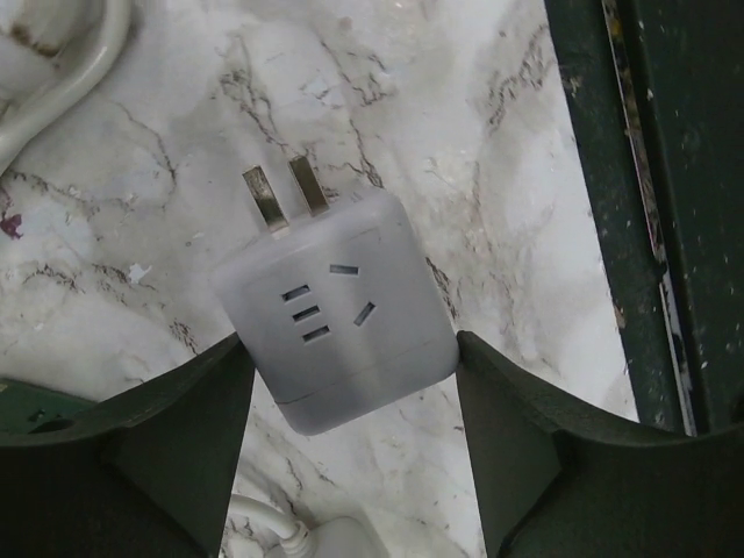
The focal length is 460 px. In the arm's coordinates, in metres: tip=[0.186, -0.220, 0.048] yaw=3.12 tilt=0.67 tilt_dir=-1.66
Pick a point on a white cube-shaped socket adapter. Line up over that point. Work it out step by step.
White cube-shaped socket adapter: pixel (331, 301)
Spot straight below the gripper: (355, 342)
Gap right in the image: about -0.006 m
Gap up in the image: about 0.020 m
Image right, in the arm's axes = (cos(yaw), sin(yaw)) = (cos(3.12), sin(3.12)) = (-1.000, 0.022)
Image up, in the arm's axes = (-sin(yaw), cos(yaw)) = (-0.022, -1.000)
Move = gap right * image right + gap up * image up = -0.006 * (-1.000, 0.022) + 0.020 * (-0.022, -1.000) = (0.006, -0.020) m
New position = tip + move = (0.186, -0.220) + (0.006, -0.020) = (0.192, -0.240) m
Distance to move = sqrt(0.006^2 + (-0.020)^2) = 0.021 m
Lined up already (within 0.02 m)? 0.021 >= 0.02, so no
